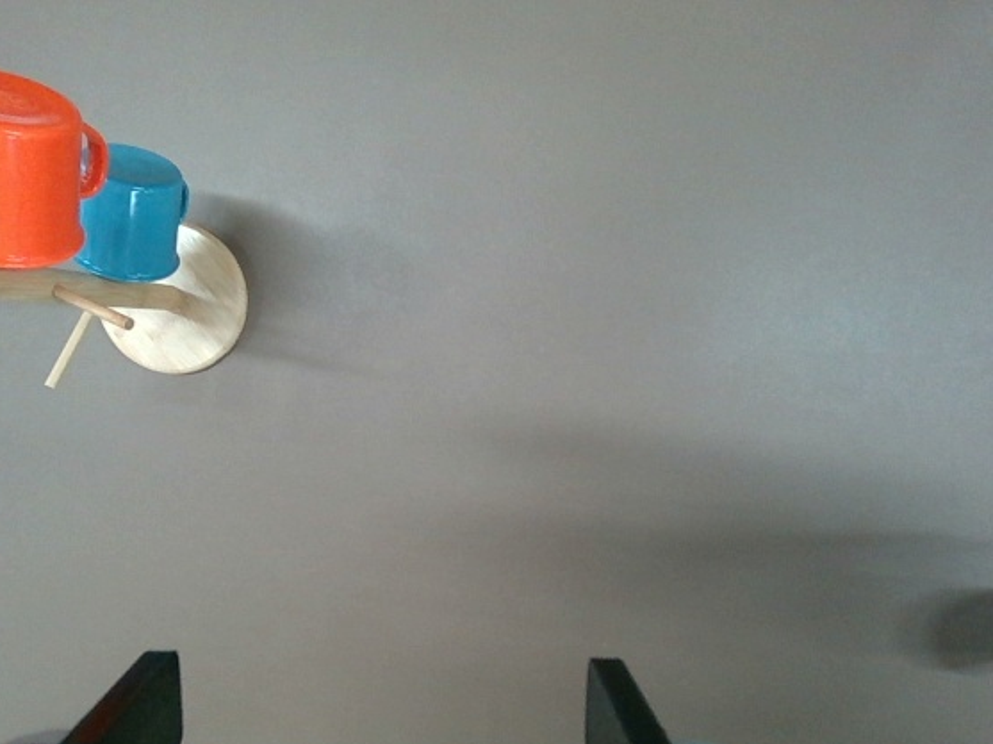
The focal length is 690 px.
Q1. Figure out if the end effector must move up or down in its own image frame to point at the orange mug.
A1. up

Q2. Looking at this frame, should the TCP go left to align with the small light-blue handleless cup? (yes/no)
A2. Yes.

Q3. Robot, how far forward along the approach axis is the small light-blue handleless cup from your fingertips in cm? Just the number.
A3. 30.3

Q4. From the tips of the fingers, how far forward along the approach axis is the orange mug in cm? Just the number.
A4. 16.5

